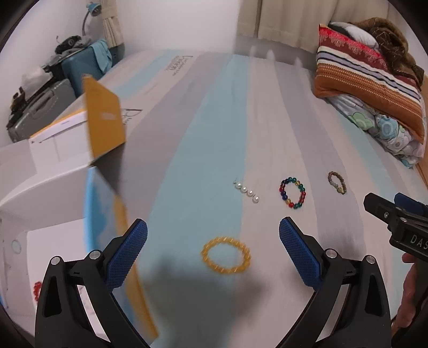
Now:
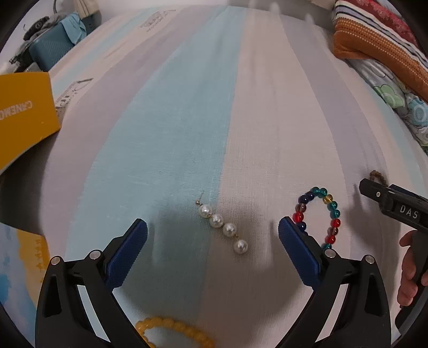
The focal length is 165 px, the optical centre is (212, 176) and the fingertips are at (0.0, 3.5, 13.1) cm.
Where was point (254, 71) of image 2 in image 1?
[257, 117]
